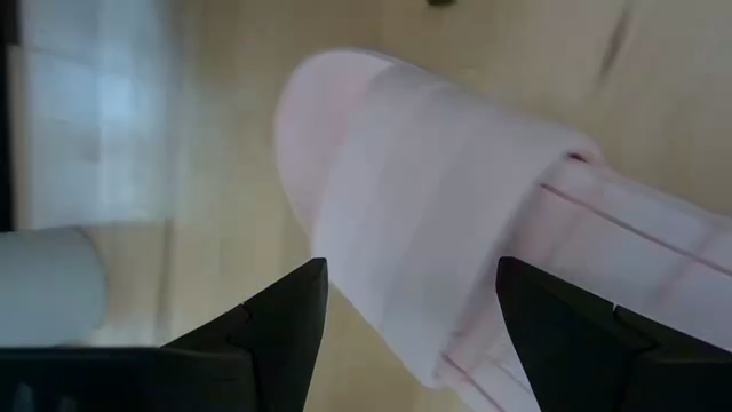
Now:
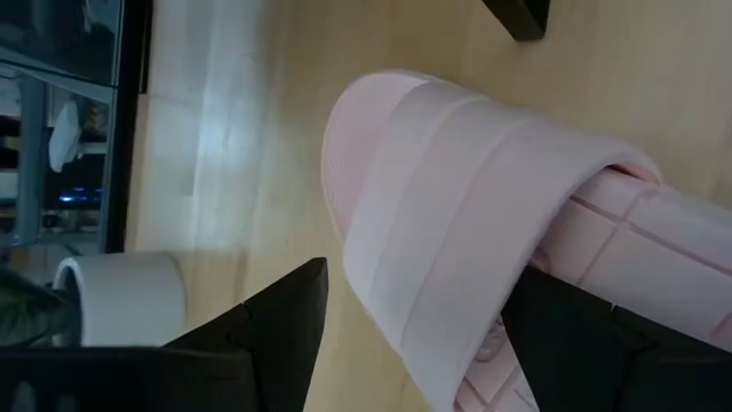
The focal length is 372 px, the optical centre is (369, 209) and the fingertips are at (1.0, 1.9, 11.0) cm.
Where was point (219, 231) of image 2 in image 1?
[136, 200]
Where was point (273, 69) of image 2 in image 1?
[181, 19]
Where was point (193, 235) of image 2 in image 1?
[106, 206]
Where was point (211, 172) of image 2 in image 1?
[119, 135]
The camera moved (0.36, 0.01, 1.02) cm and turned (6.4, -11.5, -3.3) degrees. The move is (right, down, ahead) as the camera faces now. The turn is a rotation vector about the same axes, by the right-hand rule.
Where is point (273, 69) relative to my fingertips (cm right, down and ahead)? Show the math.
Match in image 1: (181, 19)
Lens distortion: small, but the shift is too small to rely on once the turn is undone
Estimated depth ≈ 26.2 cm
Right of the camera = (x − centre x) × depth / focal length = (273 − 369) × 26.2 / 372 = -6.8 cm
Down from the camera = (y − centre y) × depth / focal length = (69 − 209) × 26.2 / 372 = -9.9 cm
Offset = (right, down, depth) − fingertips = (-6.8, -9.9, 26.2) − (1.0, 1.9, 11.0) = (-7.8, -11.8, 15.2) cm
Between the fingers? no
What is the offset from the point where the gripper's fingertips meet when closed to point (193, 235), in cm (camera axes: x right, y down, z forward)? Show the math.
Match in image 1: (106, 206)
Lens distortion: small, but the shift is too small to rely on once the turn is undone
Estimated depth ≈ 31.2 cm
Right of the camera = (x − centre x) × depth / focal length = (193 − 369) × 31.2 / 372 = -14.8 cm
Down from the camera = (y − centre y) × depth / focal length = (235 − 209) × 31.2 / 372 = 2.2 cm
Offset = (right, down, depth) − fingertips = (-14.8, 2.2, 31.2) − (1.0, 1.9, 11.0) = (-15.8, 0.3, 20.2) cm
Between the fingers? no
